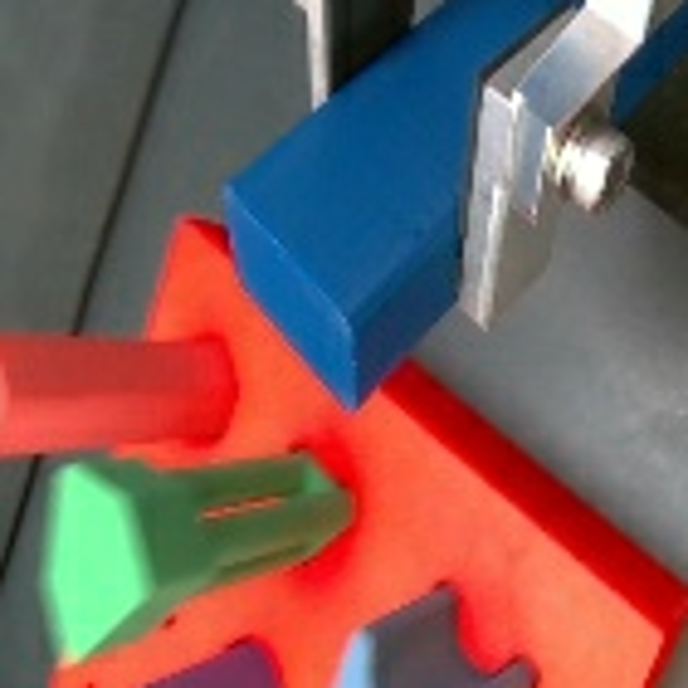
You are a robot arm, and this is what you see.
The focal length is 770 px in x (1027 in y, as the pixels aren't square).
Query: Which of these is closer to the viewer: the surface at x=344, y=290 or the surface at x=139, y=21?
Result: The surface at x=344, y=290
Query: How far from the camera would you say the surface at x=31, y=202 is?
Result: Approximately 0.426 m
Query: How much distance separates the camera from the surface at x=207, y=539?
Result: Approximately 0.218 m
